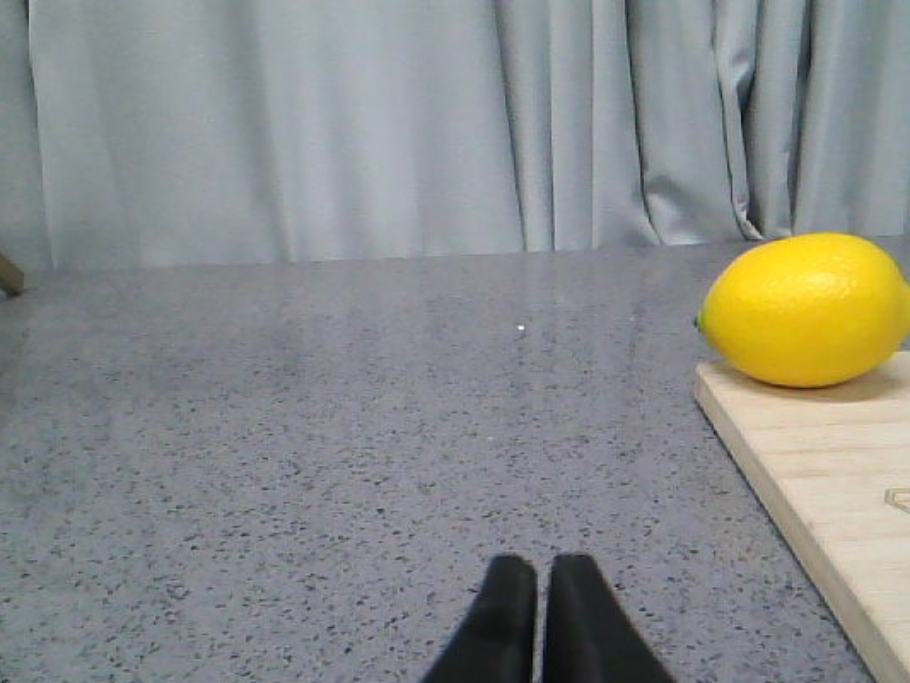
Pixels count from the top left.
Edge to edge, the yellow lemon spans 7.1 centimetres.
From the viewpoint of this photo, the yellow lemon is 33.9 centimetres away.
